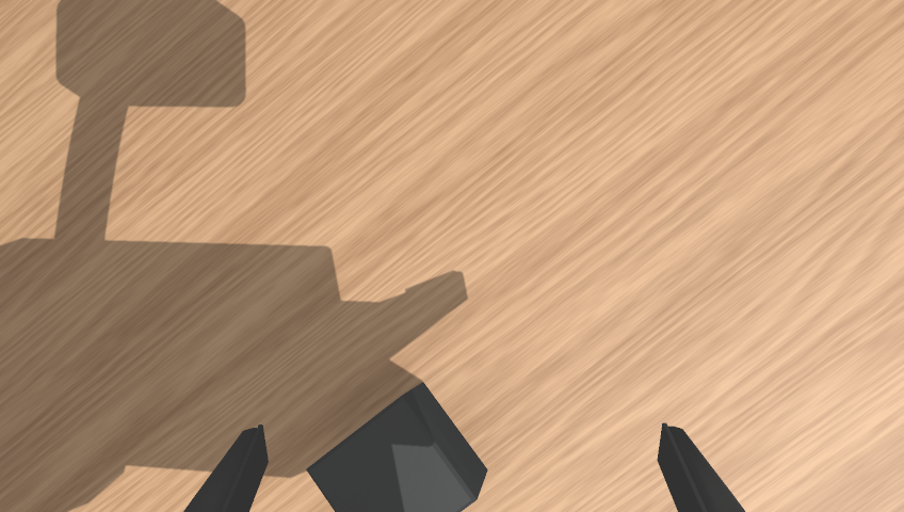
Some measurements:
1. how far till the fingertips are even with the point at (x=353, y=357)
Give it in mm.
approx. 86mm
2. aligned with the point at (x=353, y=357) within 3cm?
no
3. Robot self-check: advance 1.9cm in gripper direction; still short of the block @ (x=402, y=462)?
yes
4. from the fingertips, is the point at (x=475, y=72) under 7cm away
no
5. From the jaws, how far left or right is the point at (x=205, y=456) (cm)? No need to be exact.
left: 8cm
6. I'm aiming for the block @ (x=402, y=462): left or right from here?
left
